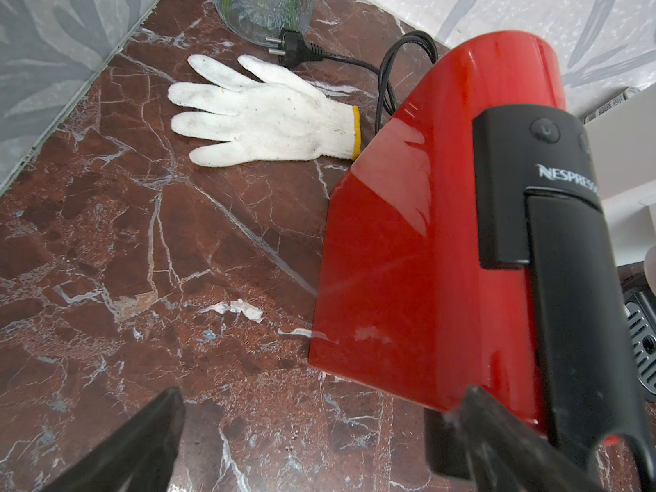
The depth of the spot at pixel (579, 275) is 10 centimetres.
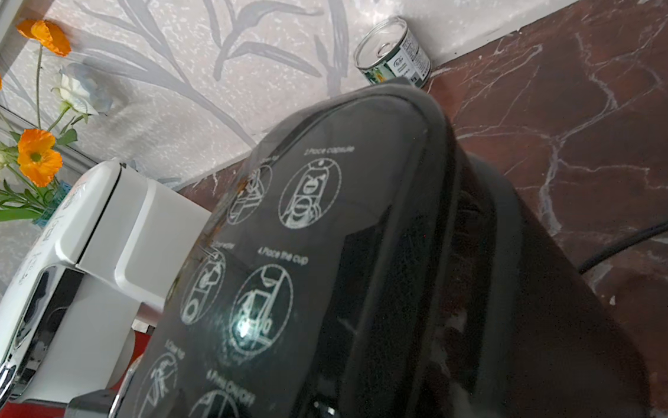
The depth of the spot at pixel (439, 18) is 47 centimetres.
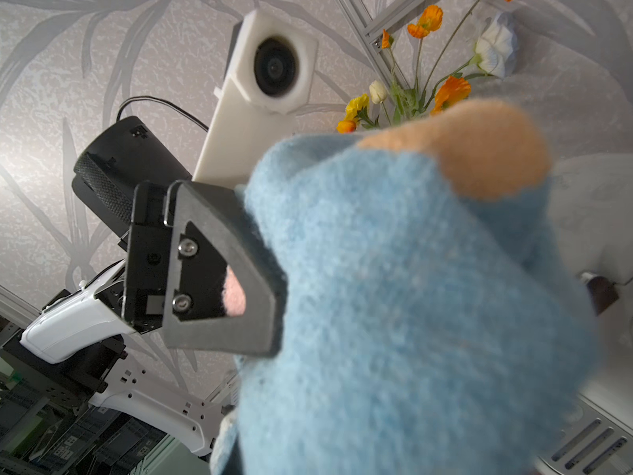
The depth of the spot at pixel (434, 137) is 5 centimetres.
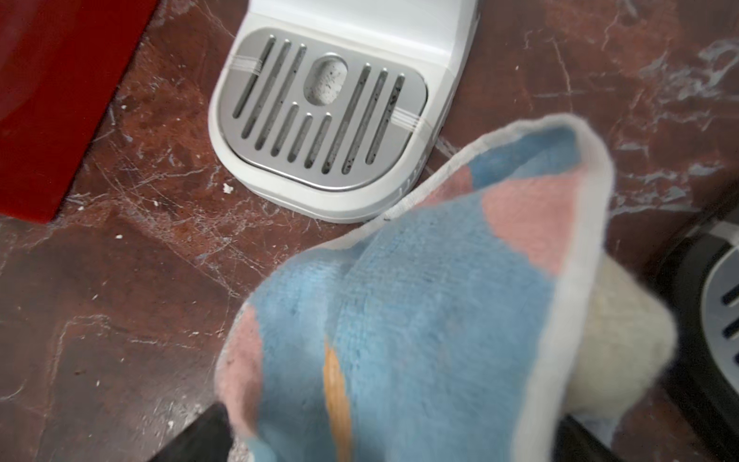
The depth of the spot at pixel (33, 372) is 17 centimetres.
